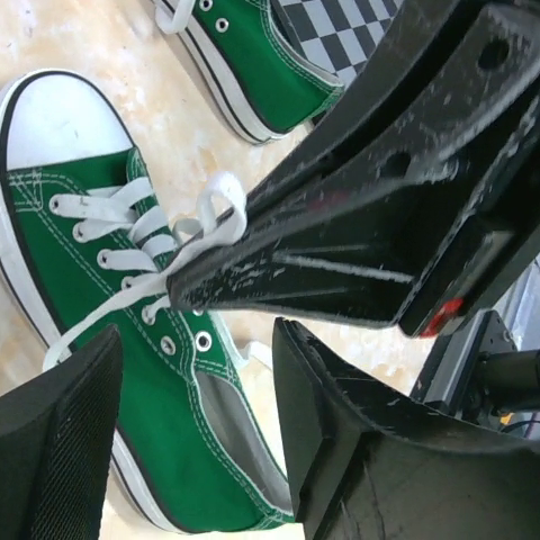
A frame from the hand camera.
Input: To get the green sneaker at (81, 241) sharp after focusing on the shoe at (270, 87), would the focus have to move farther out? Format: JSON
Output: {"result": "no"}
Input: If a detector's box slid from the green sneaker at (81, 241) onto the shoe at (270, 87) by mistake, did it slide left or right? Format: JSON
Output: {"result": "right"}
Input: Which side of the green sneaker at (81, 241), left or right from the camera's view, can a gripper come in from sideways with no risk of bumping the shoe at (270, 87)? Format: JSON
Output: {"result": "left"}
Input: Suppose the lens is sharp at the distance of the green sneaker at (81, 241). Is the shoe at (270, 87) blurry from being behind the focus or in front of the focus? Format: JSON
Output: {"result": "behind the focus"}
